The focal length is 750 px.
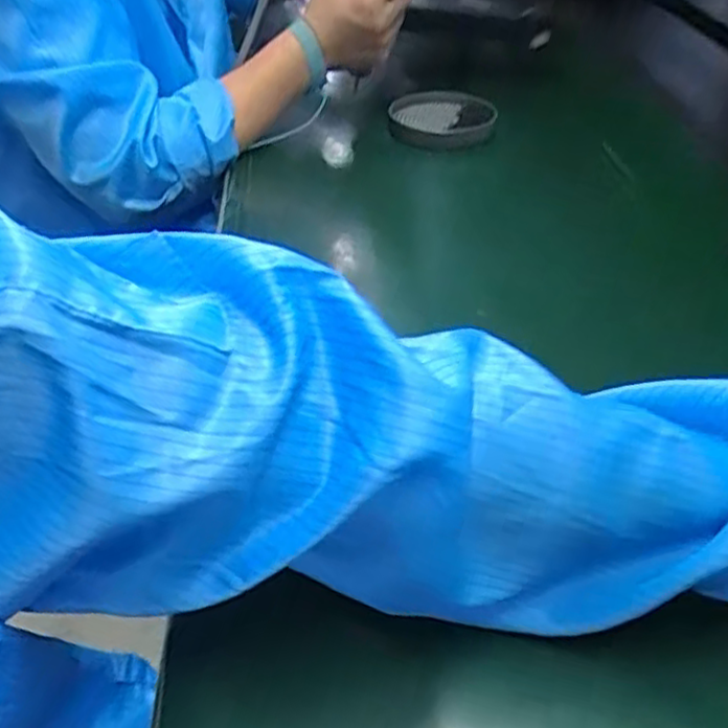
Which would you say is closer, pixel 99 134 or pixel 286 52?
pixel 99 134

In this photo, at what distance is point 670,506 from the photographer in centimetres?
30.3

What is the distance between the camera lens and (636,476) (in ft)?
0.98

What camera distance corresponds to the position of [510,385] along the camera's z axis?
0.958 feet

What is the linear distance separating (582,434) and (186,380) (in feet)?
0.49

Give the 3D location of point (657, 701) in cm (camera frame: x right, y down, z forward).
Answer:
(12.2, 14.0, 31.2)

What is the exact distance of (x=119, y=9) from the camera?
27.27 inches

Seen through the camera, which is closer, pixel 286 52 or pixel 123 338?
pixel 123 338

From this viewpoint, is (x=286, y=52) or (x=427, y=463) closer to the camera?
(x=427, y=463)

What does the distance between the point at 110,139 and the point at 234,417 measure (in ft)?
1.72

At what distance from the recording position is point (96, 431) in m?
0.22

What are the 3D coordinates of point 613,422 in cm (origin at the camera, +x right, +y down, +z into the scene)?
(9.8, 2.3, 29.4)

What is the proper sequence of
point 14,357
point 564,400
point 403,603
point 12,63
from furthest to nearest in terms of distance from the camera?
point 12,63, point 403,603, point 564,400, point 14,357

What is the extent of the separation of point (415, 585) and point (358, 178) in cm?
61.8

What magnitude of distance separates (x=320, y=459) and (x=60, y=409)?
0.304 ft

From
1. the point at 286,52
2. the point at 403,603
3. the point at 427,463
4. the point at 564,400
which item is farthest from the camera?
the point at 286,52

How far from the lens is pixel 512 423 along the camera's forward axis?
0.28 meters

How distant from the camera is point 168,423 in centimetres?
23.3

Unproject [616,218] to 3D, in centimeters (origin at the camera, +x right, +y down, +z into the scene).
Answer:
(27.6, -16.0, 82.1)

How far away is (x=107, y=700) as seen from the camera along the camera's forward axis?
0.46 meters

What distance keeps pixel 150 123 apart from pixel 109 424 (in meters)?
0.55

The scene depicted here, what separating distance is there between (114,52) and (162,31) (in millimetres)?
81

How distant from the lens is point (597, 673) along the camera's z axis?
0.32 m
